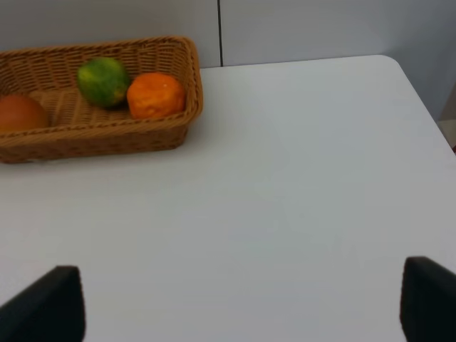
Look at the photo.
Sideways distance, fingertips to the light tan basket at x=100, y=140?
152 millimeters left
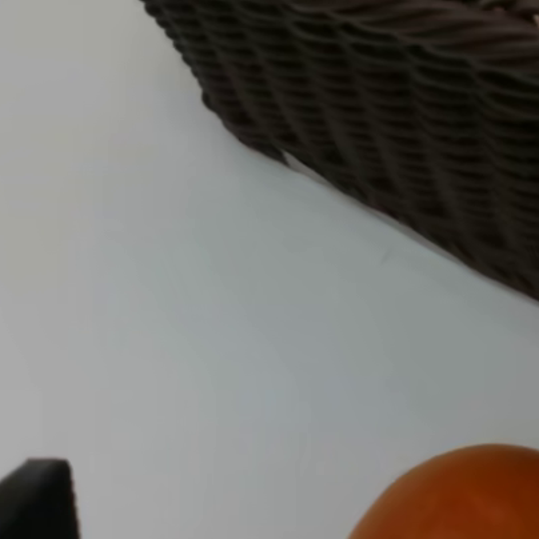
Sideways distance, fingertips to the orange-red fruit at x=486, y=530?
23 millimeters right
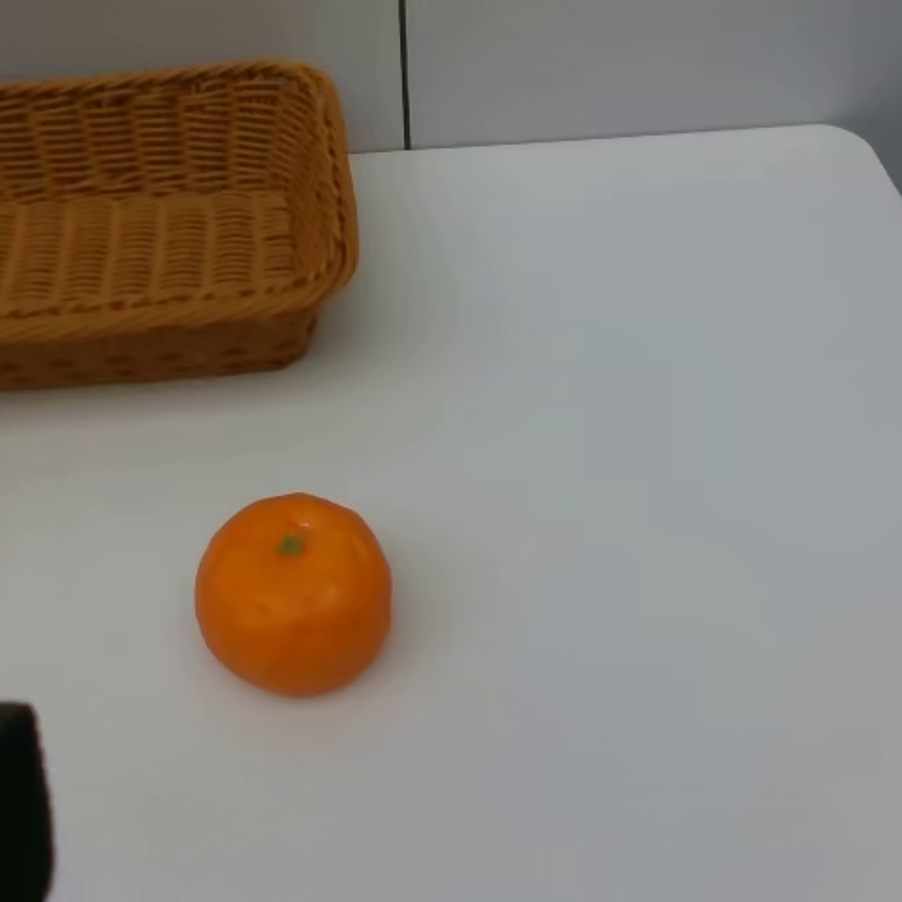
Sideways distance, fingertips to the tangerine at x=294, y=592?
61 millimeters left
